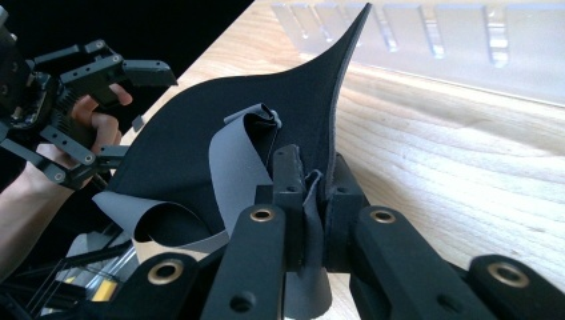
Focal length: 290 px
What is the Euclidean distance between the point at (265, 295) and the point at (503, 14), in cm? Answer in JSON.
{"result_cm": 18.7}
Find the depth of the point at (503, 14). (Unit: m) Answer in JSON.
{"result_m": 0.153}
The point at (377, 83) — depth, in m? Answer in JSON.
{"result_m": 0.263}
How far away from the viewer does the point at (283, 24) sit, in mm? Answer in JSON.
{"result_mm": 326}
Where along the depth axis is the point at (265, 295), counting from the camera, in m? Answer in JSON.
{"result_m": 0.052}
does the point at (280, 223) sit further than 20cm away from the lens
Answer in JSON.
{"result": false}
